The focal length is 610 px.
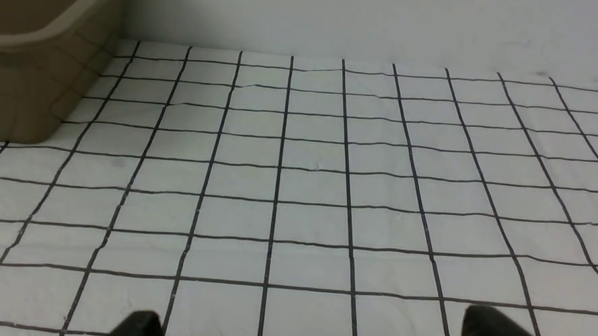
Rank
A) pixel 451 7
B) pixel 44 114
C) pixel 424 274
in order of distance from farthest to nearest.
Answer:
1. pixel 451 7
2. pixel 44 114
3. pixel 424 274

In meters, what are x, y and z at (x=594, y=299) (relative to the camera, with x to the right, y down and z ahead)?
(0.161, 0.072, 0.332)

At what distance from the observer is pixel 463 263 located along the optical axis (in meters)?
0.352

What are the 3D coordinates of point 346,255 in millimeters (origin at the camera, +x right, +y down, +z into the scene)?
(28, 51, 353)

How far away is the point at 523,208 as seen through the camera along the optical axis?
399 millimetres

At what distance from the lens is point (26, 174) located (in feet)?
1.327

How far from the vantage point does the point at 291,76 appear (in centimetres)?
54.6

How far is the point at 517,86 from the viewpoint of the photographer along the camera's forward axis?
548 mm

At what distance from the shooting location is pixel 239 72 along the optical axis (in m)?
0.546

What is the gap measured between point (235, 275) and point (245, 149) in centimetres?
13.1

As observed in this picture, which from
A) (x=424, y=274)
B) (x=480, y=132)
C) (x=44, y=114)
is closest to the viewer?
(x=424, y=274)

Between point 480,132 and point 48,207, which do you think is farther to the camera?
point 480,132

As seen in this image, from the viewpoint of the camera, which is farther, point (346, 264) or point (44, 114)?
point (44, 114)

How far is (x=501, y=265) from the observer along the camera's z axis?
35.1 cm

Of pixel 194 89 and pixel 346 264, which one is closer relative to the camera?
pixel 346 264

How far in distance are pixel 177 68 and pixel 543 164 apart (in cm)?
31.5

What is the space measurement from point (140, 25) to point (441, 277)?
0.387m

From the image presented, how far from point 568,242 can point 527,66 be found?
24.3 cm

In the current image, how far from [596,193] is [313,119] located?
21.0 centimetres

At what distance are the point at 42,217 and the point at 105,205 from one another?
0.037 meters

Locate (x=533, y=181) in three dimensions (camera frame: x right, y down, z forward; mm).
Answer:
(163, 9, 426)

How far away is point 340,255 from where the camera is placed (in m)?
0.351

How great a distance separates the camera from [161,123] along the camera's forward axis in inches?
18.45
